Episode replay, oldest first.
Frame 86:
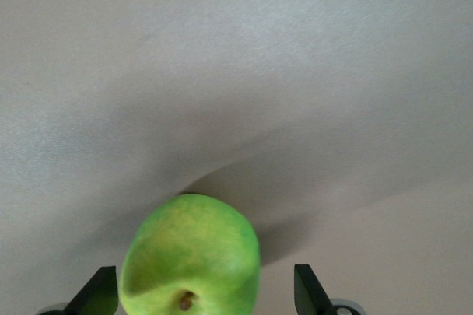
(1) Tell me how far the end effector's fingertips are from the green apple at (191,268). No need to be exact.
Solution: 1 inch
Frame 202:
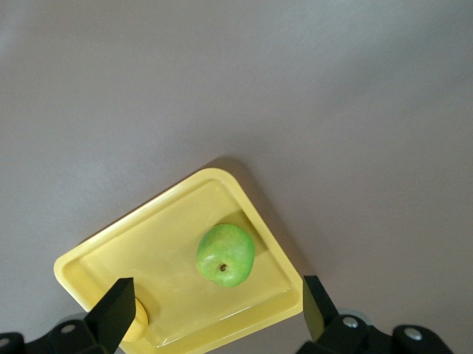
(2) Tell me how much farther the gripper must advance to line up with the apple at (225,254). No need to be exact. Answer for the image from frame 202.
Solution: 7 inches
